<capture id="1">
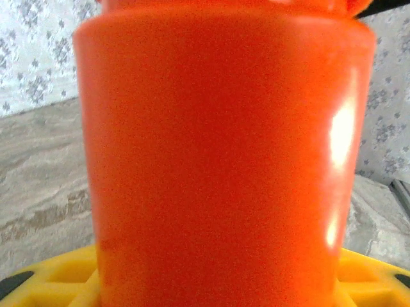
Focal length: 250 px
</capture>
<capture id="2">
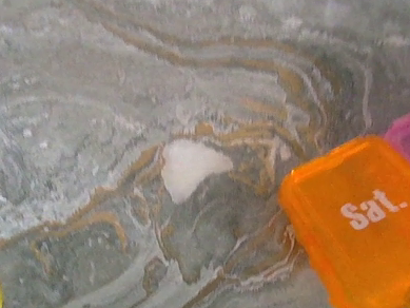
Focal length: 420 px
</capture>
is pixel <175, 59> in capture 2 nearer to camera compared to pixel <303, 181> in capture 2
No
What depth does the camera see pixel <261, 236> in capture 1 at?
Approx. 4.6 cm
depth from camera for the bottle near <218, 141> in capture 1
Approx. 4.3 cm
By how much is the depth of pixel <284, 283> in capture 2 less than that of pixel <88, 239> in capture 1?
13.8 cm
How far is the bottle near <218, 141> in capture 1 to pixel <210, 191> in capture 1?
Approx. 0.9 cm
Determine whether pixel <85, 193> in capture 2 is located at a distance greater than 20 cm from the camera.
No
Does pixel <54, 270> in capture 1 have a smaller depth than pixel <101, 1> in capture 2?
Yes
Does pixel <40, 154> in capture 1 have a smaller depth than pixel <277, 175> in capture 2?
No
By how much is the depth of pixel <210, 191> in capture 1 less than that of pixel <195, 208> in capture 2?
8.3 cm
